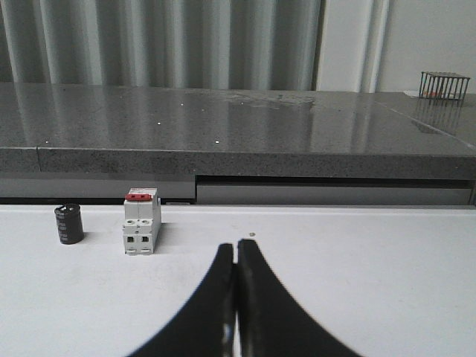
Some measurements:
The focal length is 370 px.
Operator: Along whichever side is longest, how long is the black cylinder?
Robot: A ruler laid along the black cylinder would read about 0.053 meters.
